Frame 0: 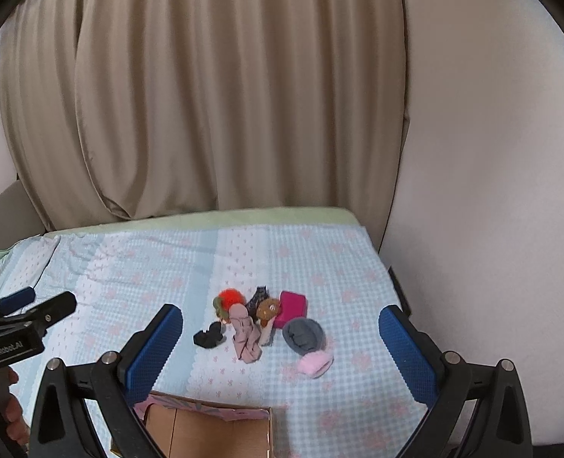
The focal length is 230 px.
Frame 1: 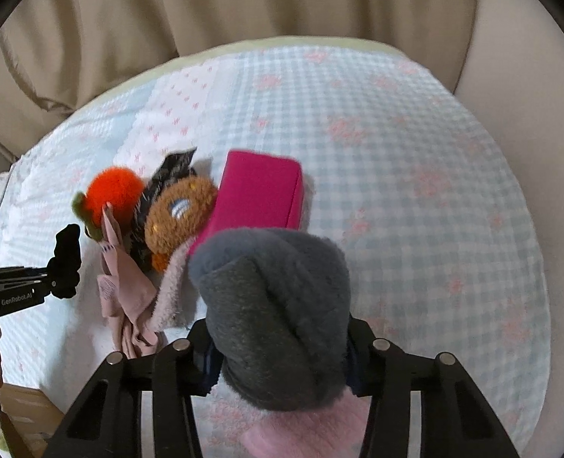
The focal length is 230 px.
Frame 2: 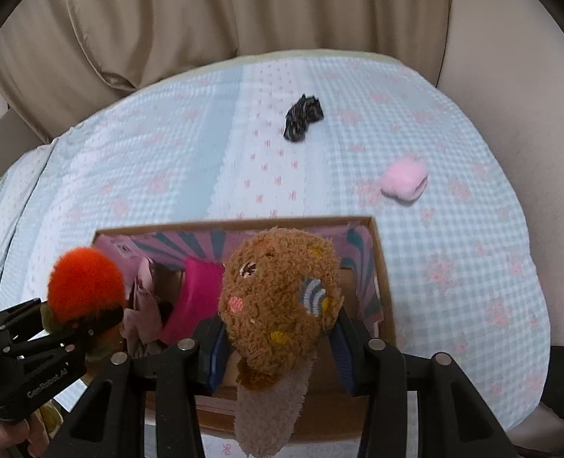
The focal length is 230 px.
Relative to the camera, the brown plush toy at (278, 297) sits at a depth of 85 millimeters.
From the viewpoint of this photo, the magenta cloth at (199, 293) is 198 millimeters away.
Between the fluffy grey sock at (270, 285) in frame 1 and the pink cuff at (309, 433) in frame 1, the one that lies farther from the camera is the pink cuff.
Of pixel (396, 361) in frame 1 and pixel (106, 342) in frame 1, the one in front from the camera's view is pixel (396, 361) in frame 1.
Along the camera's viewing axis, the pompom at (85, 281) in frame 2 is 105 millimeters out.
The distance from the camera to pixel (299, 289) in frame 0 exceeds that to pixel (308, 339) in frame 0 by 178 millimeters.
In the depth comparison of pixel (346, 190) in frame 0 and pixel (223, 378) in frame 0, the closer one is pixel (223, 378) in frame 0.
